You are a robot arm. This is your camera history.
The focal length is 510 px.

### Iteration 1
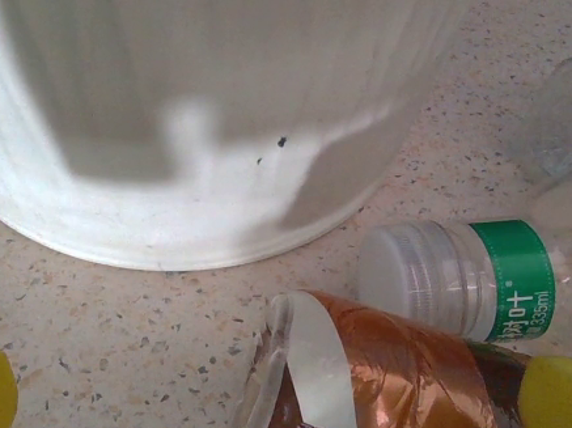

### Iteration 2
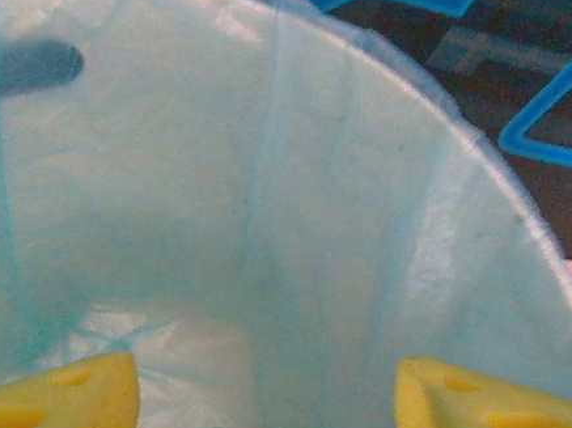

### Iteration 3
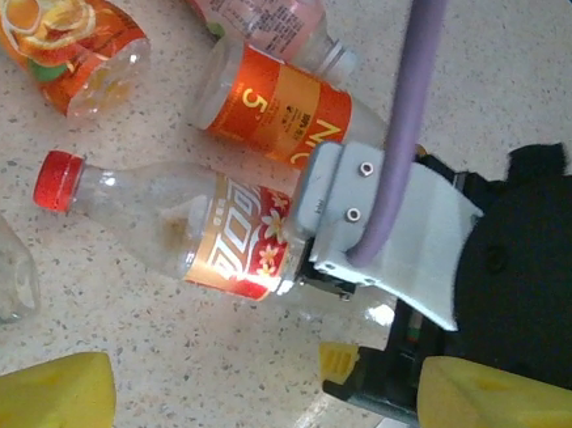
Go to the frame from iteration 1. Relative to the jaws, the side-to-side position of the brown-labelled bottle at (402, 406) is 1 in to the right.
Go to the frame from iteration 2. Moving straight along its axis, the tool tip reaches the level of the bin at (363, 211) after 5 in.
